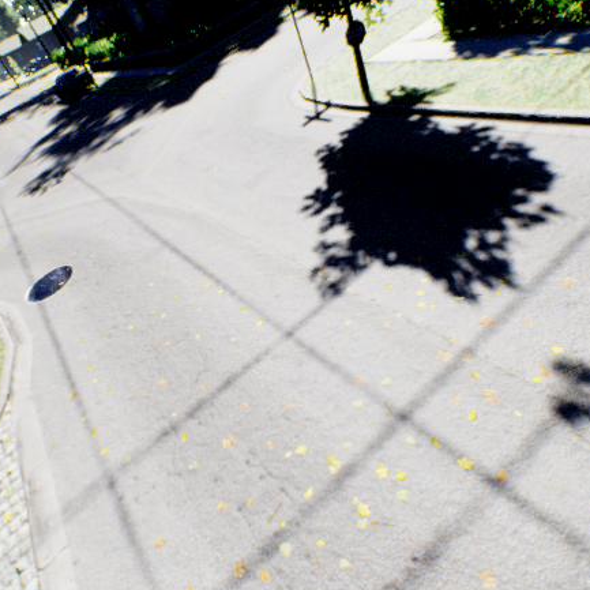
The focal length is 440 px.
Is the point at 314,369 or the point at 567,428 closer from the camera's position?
the point at 567,428

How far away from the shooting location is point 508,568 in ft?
11.1

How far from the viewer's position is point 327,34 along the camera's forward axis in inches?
630

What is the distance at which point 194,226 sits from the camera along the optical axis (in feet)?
28.2

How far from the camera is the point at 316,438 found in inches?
177

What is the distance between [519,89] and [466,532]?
24.6 feet

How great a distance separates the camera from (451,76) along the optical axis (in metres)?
9.39

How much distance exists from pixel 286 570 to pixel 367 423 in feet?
4.82

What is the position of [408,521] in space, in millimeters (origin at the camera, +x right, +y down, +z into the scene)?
(878, 1809, 3759)

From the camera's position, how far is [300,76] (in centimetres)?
1334

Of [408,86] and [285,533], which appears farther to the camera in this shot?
[408,86]

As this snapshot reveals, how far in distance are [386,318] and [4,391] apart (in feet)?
19.5

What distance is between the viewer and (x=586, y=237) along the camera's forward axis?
17.5 ft

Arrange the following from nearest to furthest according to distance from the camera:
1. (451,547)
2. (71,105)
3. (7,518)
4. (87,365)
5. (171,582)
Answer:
(451,547) → (171,582) → (7,518) → (87,365) → (71,105)

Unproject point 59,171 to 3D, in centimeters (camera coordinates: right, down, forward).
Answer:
(-907, -478, 1550)

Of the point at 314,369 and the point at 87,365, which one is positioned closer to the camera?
the point at 314,369

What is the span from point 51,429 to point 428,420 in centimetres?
483

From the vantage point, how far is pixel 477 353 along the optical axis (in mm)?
4676

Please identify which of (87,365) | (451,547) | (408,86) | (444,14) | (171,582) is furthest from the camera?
(444,14)

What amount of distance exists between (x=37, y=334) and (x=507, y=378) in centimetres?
750

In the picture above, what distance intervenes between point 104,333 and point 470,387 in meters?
5.43

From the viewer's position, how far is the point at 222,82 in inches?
644

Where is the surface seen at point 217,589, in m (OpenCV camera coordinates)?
(-0.68, 2.48, 3.76)
